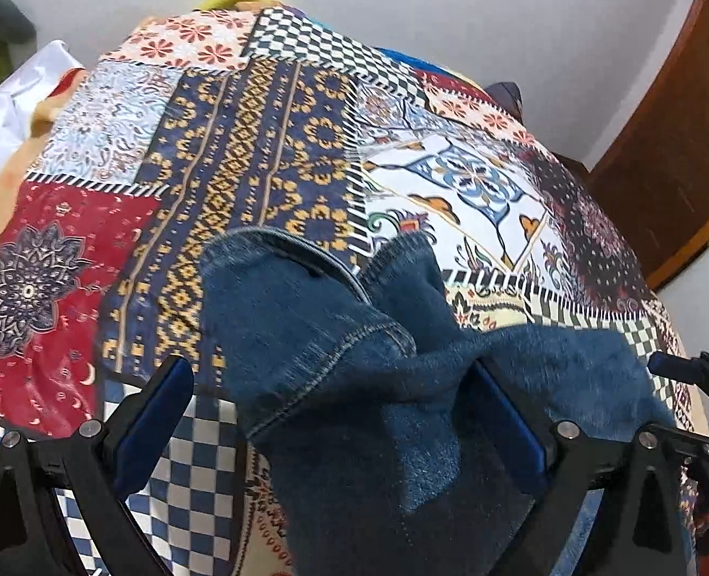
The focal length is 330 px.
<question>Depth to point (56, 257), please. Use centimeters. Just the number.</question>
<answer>17.4</answer>
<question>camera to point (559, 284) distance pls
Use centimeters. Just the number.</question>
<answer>24.1</answer>
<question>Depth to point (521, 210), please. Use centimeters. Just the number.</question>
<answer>25.4</answer>
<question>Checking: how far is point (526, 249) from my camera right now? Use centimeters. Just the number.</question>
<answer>22.9</answer>
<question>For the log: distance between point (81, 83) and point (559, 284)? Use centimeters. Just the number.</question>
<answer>52.8</answer>
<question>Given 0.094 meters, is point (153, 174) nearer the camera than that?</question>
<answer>Nope</answer>
